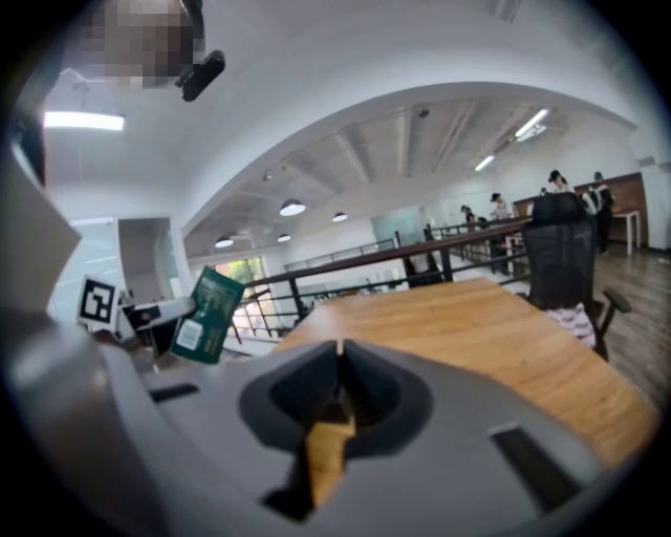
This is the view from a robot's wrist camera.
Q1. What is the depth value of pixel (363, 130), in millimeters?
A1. That's 3091 millimeters.

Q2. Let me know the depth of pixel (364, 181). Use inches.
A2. The camera is 236.9 inches from pixel (364, 181).

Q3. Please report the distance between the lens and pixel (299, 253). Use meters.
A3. 7.651 meters, roughly.

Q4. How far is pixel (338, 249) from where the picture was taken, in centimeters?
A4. Pixel (338, 249) sits about 710.2 centimeters away.

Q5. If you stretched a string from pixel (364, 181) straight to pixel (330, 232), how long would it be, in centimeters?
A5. Estimated: 261.0 centimeters.

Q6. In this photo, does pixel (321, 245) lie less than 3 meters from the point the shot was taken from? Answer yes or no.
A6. no

